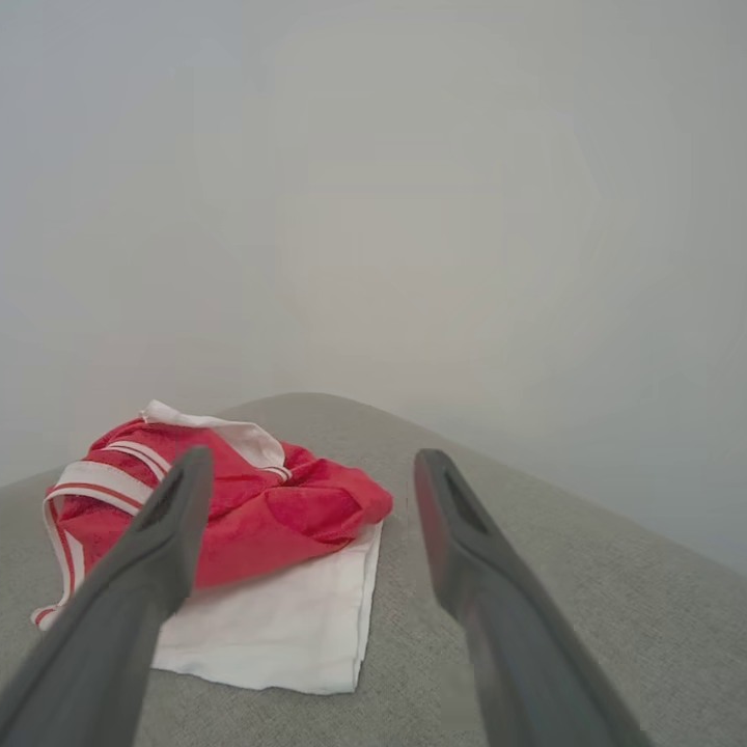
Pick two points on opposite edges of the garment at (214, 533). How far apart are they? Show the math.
Actual span ~ 14.4 cm
Edge pixels: (182, 671), (240, 423)
Span in the image = sqrt((240 - 182)**2 + (671 - 423)**2) = 255 px
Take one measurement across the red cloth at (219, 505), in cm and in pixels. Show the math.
Actual span ~ 8.7 cm
Edge pixels: (207, 587), (229, 444)
Span in the image = sqrt((229 - 207)**2 + (587 - 444)**2) = 145 px
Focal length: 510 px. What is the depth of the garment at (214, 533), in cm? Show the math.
Depth = focal length * actual span / span in the image = 510 * 14.4 / 255 = 28.8 cm
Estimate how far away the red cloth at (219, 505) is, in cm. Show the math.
Depth = focal length * actual span / span in the image = 510 * 8.7 / 145 = 30.6 cm
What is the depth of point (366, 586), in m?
0.293
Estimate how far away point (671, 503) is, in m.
0.415
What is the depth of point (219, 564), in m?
0.278
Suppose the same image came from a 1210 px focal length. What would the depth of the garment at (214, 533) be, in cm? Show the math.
Depth = focal length * actual span / span in the image = 1210 * 14.4 / 255 = 68.3 cm
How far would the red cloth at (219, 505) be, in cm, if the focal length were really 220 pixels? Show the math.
Depth = focal length * actual span / span in the image = 220 * 8.7 / 145 = 13.2 cm
